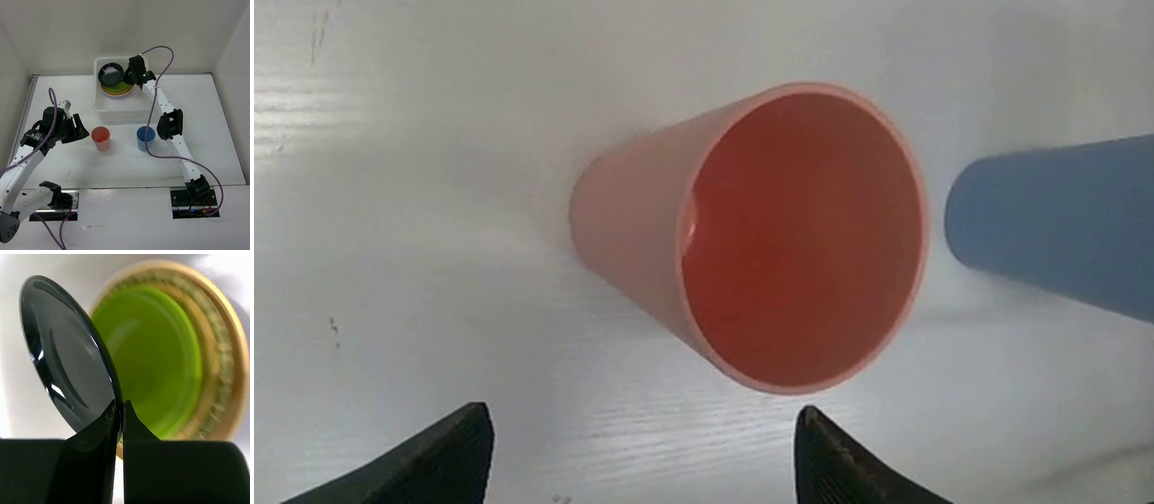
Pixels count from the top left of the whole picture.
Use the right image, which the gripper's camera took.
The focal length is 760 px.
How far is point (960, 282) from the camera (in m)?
0.413
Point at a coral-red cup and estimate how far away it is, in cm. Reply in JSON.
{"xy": [775, 238], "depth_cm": 28.8}
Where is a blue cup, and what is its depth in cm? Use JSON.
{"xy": [1131, 227], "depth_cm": 29.4}
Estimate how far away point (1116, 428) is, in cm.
49.9
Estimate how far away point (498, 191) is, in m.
0.298
